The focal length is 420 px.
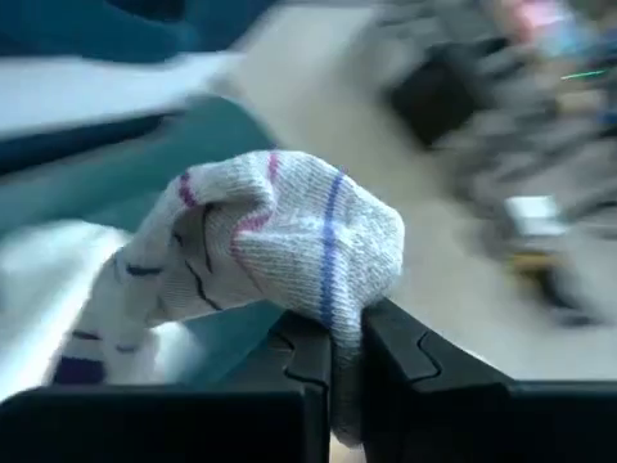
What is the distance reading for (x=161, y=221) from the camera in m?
0.104

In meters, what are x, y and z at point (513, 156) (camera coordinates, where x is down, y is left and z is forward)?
(-0.523, -1.428, 2.912)

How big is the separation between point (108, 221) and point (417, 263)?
201.3 centimetres

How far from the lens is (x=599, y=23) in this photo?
246.3 cm

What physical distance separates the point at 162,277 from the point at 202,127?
0.243 meters

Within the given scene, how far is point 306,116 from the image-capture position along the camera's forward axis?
7.046 feet

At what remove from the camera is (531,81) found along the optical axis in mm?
2455

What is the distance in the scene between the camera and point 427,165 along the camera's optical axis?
8.997 feet

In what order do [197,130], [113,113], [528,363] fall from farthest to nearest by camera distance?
1. [528,363]
2. [197,130]
3. [113,113]

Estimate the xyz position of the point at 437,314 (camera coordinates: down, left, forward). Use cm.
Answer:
(42.1, -65.5, 212.6)

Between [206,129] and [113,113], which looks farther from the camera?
[206,129]

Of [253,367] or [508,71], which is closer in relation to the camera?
[253,367]

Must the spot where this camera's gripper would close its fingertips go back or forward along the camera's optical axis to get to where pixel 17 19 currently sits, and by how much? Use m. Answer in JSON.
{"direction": "forward", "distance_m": 0.043}

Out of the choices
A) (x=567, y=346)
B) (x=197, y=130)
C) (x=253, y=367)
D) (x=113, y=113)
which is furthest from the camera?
(x=567, y=346)

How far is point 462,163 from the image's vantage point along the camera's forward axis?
9.368 ft

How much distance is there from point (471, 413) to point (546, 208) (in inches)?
130.68

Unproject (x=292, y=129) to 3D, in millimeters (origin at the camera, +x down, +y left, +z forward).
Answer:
(-493, 78, 2025)

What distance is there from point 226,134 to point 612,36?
3.016m

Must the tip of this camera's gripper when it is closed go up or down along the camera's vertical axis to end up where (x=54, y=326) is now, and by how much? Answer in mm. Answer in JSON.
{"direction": "down", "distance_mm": 35}

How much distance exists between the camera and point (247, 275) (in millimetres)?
96

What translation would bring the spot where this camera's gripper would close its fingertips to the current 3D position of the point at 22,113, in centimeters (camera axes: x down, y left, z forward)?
(-8.3, 16.5, 11.5)

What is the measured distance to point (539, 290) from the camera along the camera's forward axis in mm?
2775

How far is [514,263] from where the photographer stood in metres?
2.835

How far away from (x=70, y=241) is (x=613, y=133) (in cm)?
324.1

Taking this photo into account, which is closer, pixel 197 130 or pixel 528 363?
pixel 197 130

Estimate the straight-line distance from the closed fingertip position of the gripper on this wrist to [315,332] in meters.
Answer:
0.035

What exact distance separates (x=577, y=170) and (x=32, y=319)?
3343mm
